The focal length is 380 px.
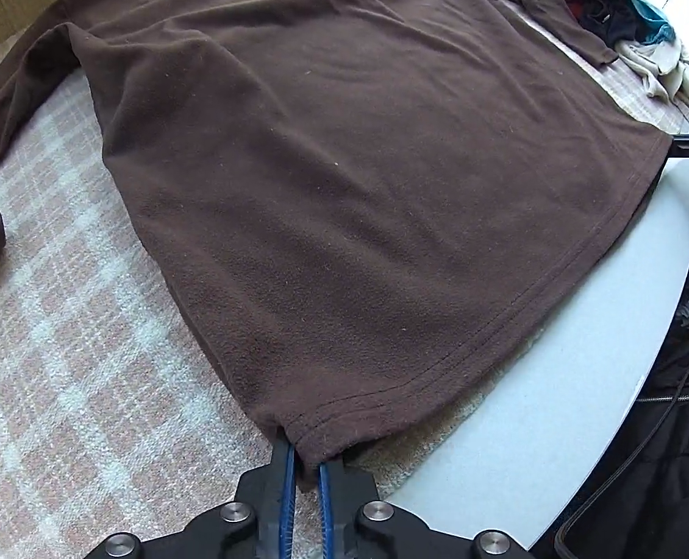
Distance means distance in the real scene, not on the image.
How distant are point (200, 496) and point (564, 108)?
1.131ft

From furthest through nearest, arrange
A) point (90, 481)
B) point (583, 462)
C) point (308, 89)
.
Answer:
1. point (308, 89)
2. point (583, 462)
3. point (90, 481)

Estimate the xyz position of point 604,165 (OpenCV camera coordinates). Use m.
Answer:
(0.193, -0.092, 0.223)

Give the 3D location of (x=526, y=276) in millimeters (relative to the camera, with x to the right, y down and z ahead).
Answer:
(89, -4, 169)

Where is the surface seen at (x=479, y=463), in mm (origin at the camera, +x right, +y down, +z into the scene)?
(59, 75, 139)

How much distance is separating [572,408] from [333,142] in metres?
0.176

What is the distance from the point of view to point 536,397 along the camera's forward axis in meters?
0.154

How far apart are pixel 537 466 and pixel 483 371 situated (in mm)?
56

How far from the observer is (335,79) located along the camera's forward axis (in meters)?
0.205

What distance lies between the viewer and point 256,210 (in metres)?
0.154

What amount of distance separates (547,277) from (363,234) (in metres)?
0.097

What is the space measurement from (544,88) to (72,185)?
0.341 m

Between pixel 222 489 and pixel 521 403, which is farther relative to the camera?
pixel 521 403

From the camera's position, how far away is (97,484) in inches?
4.36

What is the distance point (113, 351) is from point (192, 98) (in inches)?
5.22

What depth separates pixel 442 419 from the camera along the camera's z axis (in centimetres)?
14.4

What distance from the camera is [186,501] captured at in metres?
0.115

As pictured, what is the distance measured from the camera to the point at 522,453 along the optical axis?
0.142 metres

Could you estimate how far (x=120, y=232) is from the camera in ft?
0.518

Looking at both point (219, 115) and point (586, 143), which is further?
point (586, 143)

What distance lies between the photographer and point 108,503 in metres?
0.108

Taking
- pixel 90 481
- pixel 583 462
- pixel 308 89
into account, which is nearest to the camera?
pixel 90 481
